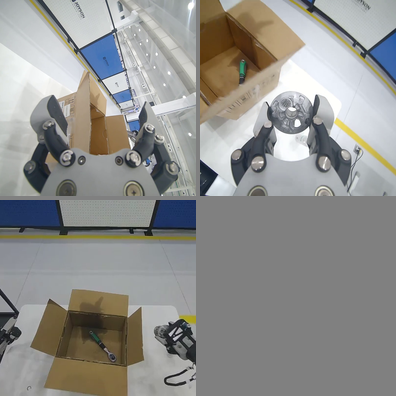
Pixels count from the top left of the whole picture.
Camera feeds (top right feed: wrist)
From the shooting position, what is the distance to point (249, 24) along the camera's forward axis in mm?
291

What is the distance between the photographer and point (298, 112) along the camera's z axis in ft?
0.354

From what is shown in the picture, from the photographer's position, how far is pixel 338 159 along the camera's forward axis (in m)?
0.065

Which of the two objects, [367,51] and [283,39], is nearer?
[283,39]

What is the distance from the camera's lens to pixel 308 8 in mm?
1800

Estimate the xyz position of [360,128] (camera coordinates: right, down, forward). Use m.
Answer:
(0.949, 0.472, 1.339)

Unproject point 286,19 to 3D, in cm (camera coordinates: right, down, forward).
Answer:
(-21.3, -141.3, 152.7)

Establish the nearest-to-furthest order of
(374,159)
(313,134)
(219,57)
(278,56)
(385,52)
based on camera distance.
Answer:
(313,134) → (278,56) → (219,57) → (374,159) → (385,52)

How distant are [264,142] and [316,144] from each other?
0.042 m

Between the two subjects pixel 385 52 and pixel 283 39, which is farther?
pixel 385 52

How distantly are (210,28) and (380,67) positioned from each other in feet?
9.036

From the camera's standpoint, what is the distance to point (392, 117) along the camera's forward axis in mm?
1646

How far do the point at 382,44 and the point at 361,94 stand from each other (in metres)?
1.078

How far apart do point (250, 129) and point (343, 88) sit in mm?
1484

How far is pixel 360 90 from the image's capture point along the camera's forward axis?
1579mm

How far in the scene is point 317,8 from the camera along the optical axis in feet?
5.713

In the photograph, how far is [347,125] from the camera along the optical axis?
4.218 feet
